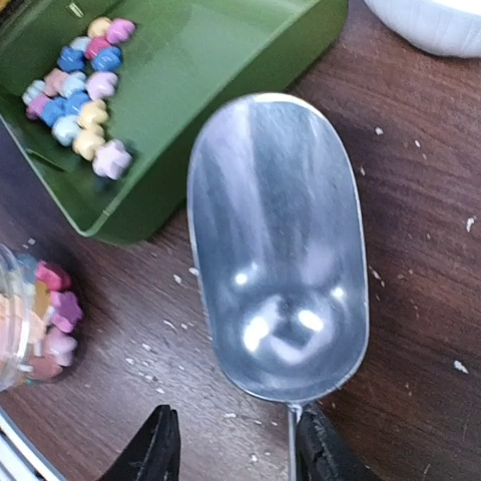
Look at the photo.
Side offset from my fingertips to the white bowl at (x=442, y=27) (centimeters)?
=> right: 9.5 cm
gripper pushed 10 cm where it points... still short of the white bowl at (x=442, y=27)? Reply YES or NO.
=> NO
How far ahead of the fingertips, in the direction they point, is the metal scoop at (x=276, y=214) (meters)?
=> 0.045 m
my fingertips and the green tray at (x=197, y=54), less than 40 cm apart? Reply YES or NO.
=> YES
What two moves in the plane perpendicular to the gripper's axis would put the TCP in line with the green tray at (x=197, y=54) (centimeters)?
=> left: 2.4 cm / up: 11.8 cm
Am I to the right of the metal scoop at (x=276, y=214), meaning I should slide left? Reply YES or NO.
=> NO
